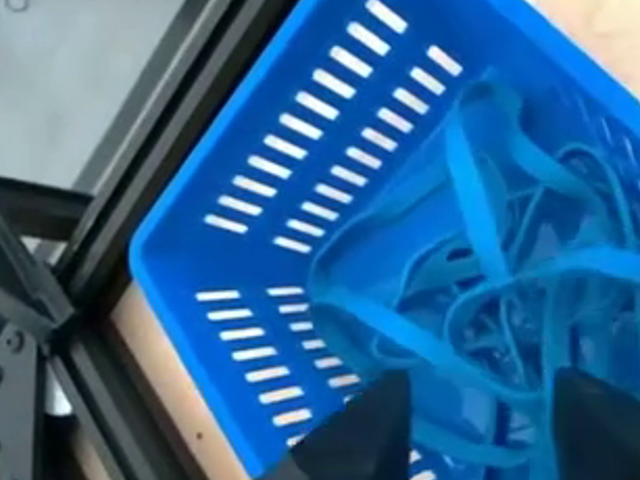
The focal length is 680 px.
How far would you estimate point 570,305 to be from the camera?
0.157 m

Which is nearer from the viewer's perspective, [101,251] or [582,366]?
[582,366]

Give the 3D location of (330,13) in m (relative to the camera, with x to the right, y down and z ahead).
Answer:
(0.003, -0.052, 0.161)

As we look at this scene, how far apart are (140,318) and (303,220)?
10.1 cm

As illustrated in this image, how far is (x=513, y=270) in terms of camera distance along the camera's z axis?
156 millimetres

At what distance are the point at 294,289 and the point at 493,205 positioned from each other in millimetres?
77

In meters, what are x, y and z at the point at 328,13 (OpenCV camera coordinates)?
(0.003, -0.052, 0.161)

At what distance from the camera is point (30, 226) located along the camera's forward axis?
31.4 cm

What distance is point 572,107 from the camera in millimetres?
145

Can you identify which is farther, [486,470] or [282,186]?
[282,186]

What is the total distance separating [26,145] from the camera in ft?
6.765

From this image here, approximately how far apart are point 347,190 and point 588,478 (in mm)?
131

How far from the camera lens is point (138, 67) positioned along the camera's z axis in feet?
5.803

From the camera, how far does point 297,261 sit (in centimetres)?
21.2

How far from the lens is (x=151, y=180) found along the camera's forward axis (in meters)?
0.253

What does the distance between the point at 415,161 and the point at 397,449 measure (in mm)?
124

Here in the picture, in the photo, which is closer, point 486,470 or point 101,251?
point 486,470

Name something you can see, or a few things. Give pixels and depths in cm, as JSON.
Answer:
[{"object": "blue basket", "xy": [370, 159], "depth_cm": 19.9}]
